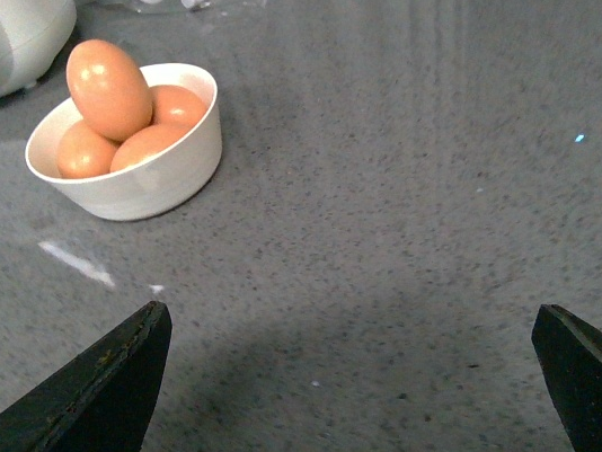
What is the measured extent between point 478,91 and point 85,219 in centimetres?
27.0

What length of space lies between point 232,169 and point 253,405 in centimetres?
15.4

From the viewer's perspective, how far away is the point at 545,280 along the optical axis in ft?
0.64

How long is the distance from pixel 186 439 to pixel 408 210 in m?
0.15

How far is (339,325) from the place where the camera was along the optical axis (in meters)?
0.20

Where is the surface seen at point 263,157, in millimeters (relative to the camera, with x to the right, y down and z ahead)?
(-25, -45, 293)

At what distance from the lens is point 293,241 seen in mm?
238

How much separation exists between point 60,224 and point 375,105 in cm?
22.2

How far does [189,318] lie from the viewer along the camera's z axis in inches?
8.58

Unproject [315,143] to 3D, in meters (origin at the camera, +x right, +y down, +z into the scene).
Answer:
(0.009, -0.054, 0.291)

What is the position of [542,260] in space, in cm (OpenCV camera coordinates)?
(10.9, 1.6, 20.1)

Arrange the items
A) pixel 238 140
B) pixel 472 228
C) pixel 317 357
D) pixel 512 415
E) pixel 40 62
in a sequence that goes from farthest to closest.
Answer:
pixel 40 62 > pixel 238 140 > pixel 472 228 > pixel 317 357 > pixel 512 415

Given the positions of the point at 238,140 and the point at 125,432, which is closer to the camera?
the point at 125,432

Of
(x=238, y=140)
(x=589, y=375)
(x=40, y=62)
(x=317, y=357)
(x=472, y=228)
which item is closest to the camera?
(x=589, y=375)

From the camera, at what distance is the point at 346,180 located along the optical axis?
262 millimetres

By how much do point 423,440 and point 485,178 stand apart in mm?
142

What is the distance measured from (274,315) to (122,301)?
0.08m

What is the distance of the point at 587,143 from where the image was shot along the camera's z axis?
0.800ft

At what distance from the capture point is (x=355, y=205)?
247mm

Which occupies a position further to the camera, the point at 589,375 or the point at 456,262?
the point at 456,262

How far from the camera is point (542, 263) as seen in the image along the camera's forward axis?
0.20m

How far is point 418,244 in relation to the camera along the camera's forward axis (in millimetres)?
221
